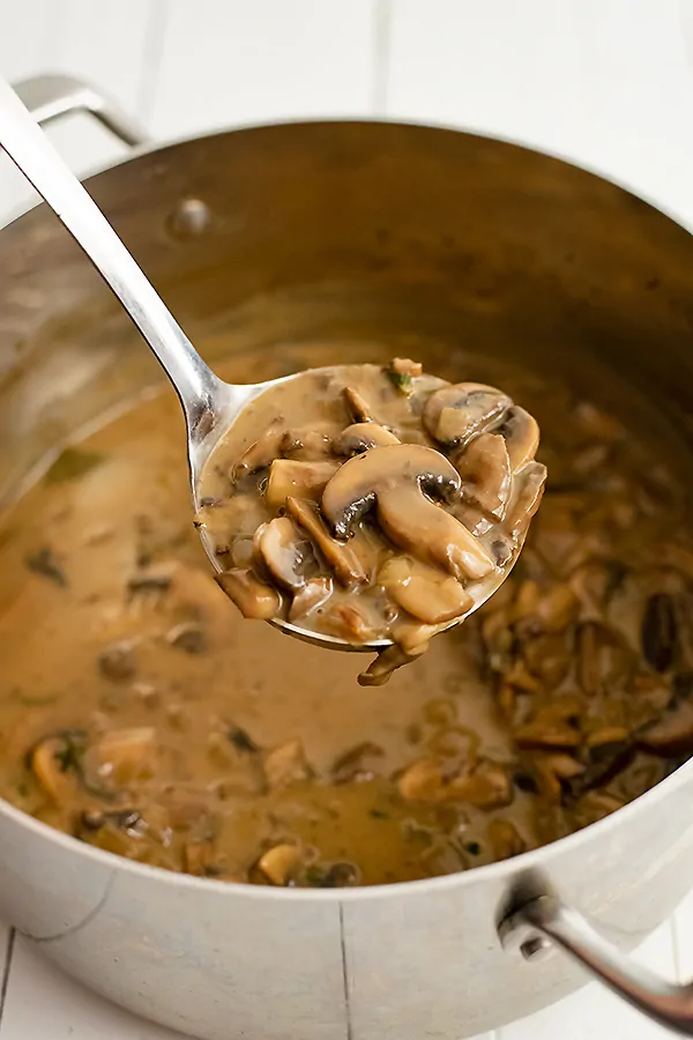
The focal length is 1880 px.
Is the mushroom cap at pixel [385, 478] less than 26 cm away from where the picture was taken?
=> No.
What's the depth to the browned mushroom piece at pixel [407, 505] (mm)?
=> About 437 mm.
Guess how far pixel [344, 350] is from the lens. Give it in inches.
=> About 23.7 in.
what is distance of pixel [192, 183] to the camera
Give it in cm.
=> About 54.5 cm.
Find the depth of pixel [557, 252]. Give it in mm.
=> About 560 mm.
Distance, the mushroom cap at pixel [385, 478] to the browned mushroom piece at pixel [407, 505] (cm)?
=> About 0.9 cm.
